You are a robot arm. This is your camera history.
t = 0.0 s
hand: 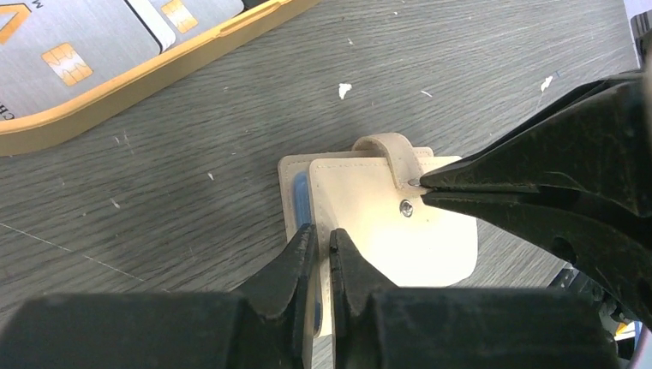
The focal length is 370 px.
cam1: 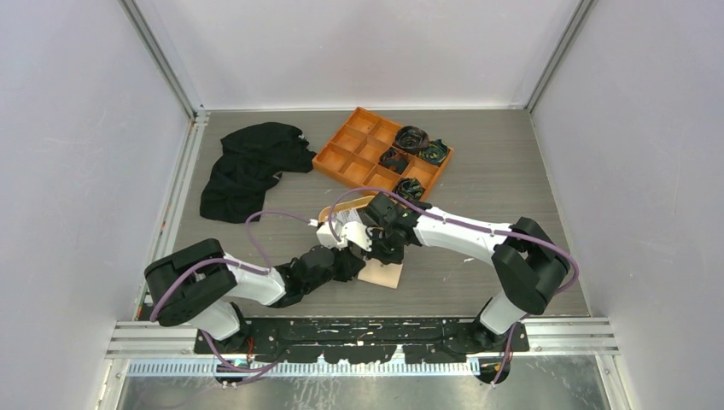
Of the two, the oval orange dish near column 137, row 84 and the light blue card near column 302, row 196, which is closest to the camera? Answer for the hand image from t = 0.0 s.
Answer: the oval orange dish
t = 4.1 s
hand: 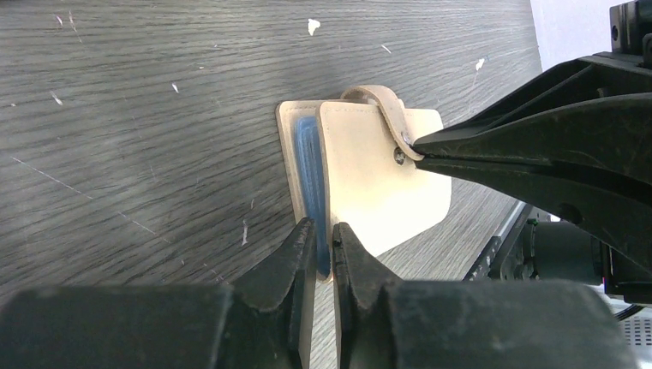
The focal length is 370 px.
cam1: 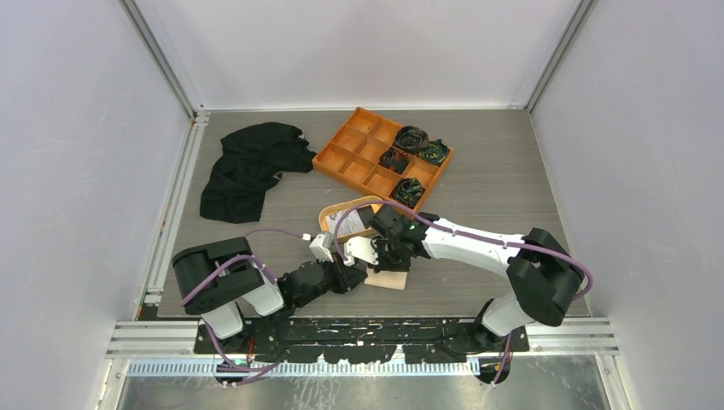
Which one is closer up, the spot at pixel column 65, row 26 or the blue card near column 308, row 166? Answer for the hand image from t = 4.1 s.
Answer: the spot at pixel column 65, row 26
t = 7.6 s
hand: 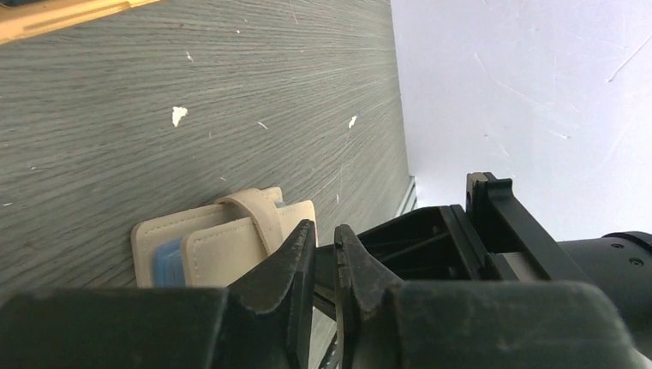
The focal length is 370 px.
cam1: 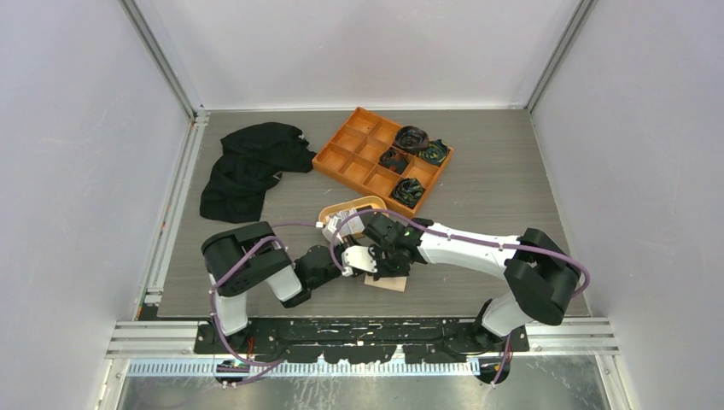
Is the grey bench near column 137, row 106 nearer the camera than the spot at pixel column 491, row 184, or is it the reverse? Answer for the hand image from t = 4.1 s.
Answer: the grey bench near column 137, row 106
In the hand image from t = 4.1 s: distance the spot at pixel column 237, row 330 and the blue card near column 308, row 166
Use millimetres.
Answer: 115 mm
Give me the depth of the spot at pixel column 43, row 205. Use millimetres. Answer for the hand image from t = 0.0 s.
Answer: 115 mm
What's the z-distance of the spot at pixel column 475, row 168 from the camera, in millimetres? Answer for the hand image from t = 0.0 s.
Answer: 132 mm
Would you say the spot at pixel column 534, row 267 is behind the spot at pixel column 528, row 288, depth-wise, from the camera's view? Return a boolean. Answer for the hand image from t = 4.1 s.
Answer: true
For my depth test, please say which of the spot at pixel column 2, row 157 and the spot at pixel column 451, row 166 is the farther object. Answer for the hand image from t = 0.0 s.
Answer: the spot at pixel column 451, row 166
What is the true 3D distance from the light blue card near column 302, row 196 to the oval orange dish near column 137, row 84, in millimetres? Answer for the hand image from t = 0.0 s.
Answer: 76 mm
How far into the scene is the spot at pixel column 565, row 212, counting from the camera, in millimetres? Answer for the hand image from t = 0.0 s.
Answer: 96 mm
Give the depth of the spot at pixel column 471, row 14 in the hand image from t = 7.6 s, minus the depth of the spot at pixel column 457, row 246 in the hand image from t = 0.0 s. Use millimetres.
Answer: 372 mm
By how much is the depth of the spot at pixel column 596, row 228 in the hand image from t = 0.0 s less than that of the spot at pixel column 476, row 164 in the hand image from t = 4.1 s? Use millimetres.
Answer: 66 mm
